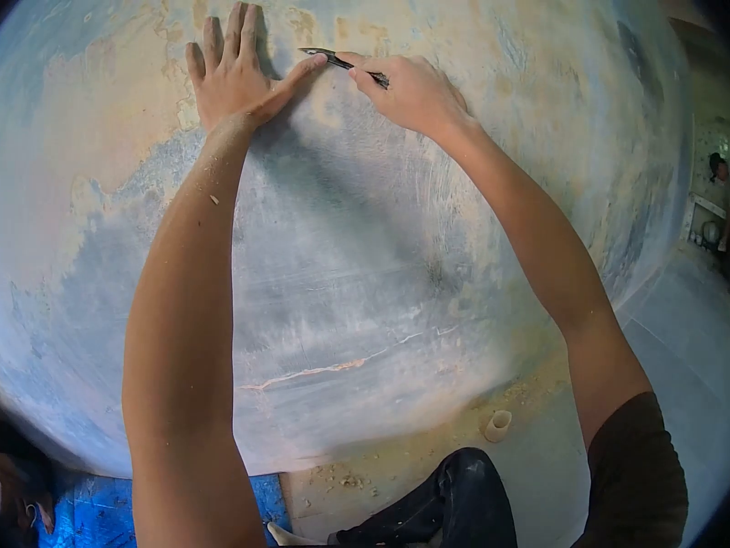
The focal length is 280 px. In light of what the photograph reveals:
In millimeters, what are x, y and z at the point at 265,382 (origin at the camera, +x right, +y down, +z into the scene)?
(-181, 199, 464)

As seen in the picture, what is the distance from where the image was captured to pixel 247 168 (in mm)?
301

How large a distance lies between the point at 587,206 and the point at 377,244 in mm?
594

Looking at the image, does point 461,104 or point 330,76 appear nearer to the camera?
point 461,104

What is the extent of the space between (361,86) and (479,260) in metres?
0.357

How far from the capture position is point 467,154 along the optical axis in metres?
0.237

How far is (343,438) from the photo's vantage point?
634 mm

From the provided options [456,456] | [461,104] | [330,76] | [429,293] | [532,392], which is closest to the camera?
[461,104]

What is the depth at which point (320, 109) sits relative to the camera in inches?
11.56

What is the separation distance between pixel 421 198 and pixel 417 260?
0.100m

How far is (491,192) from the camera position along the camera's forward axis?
9.63 inches

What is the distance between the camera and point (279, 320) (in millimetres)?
413

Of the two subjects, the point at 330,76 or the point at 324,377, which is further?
the point at 324,377

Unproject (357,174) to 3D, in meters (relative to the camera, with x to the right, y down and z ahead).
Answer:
(-0.010, -0.129, 0.349)

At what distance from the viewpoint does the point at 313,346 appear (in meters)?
0.457

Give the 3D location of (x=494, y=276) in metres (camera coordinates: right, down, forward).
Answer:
(0.259, 0.005, 0.519)

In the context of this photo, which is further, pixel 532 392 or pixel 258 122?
pixel 532 392

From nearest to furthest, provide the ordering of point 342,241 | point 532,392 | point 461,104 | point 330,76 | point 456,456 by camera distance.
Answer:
point 461,104 → point 330,76 → point 342,241 → point 456,456 → point 532,392

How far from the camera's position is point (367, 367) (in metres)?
0.524

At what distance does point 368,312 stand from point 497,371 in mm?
515

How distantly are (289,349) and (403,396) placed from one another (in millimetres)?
320

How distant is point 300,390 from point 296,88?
0.497 m

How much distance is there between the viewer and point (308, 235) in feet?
1.200
